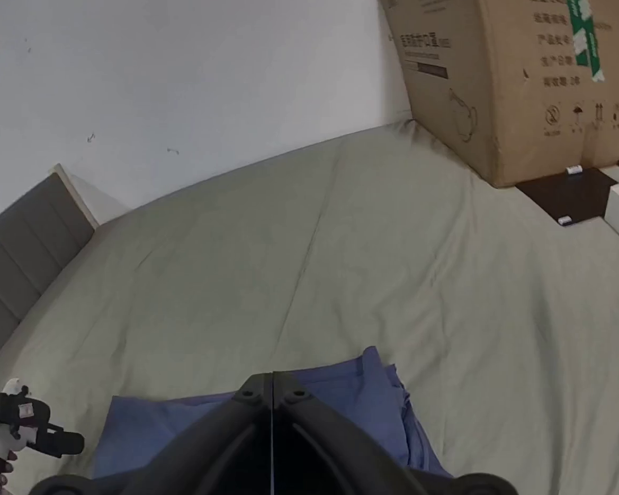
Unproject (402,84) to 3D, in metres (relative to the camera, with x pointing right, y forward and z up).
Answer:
(0.358, 0.980, 0.594)

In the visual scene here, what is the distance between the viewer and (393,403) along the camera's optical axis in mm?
288

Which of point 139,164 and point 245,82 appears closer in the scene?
point 245,82

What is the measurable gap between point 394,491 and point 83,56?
56.51 inches

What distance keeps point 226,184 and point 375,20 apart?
2.602ft

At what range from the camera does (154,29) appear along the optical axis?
0.803m

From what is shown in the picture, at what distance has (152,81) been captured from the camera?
3.020 ft

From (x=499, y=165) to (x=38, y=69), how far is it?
1682mm

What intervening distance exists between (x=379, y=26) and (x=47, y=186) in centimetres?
150.0

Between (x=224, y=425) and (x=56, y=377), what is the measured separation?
672 mm

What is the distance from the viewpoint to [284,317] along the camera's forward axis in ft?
1.459

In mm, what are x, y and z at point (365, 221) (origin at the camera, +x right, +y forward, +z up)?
(111, 585, 51)

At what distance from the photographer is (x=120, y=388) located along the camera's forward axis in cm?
39.6

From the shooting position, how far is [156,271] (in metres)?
0.676

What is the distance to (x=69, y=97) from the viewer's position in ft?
2.922

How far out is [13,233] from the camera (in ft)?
2.486

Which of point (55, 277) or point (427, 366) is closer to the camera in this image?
point (427, 366)

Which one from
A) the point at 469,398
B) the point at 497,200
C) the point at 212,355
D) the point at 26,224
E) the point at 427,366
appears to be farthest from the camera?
the point at 26,224

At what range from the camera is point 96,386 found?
40.8 centimetres

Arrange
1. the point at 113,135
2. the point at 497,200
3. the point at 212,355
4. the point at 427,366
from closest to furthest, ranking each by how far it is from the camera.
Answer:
the point at 427,366, the point at 212,355, the point at 497,200, the point at 113,135

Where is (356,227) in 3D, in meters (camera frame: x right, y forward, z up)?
(0.091, 0.578, 0.038)

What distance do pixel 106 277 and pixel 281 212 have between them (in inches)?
21.60

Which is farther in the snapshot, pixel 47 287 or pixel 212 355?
pixel 47 287
